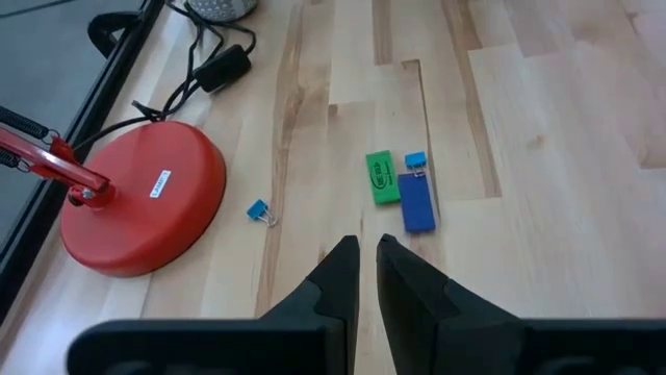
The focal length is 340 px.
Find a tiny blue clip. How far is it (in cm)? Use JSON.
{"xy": [257, 211], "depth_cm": 26.9}
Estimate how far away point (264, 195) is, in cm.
28.2
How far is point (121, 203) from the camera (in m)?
0.28
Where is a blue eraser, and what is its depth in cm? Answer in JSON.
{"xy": [412, 183], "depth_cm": 24.8}
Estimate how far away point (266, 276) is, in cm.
24.5
